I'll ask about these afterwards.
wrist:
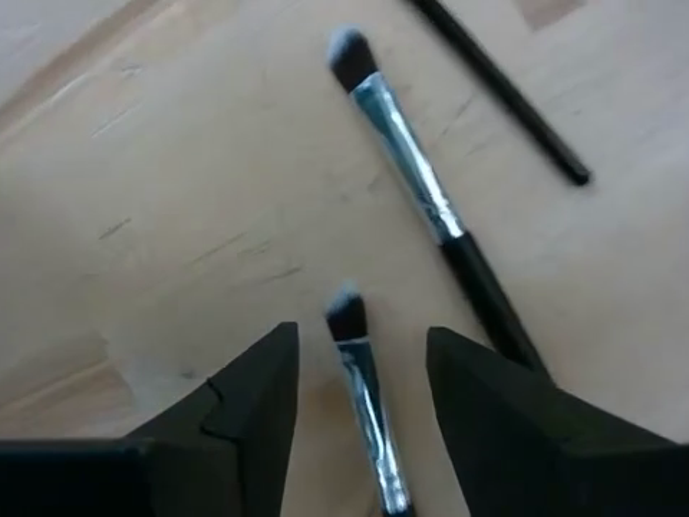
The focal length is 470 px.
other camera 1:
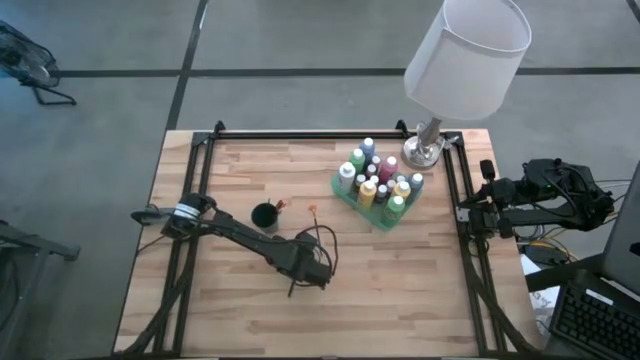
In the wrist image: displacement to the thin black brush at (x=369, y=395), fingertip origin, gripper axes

That's 1 mm to the right, 11 mm down and 5 mm back.

